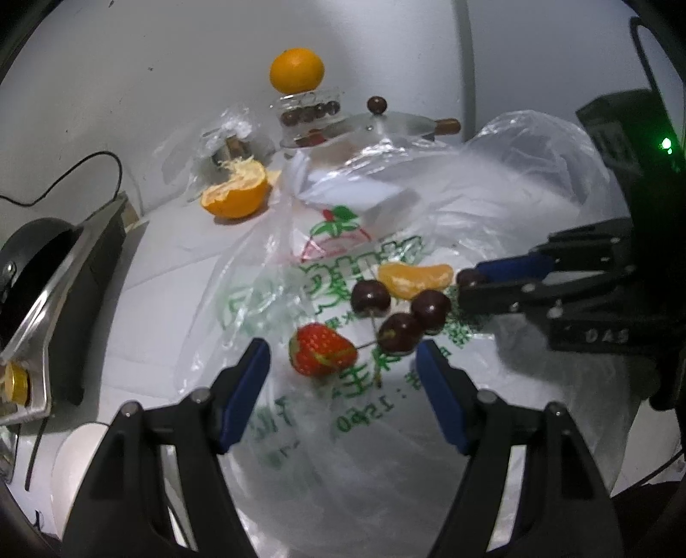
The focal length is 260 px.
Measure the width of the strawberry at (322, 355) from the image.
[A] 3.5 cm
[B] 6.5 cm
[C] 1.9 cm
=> A
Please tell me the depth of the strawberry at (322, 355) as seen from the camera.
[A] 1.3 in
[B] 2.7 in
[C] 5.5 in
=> C
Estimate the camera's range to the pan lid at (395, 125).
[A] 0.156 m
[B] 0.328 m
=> B
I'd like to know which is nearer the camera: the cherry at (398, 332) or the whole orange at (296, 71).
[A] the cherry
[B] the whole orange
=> A
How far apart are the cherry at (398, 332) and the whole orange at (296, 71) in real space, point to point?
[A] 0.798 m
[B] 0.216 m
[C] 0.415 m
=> C
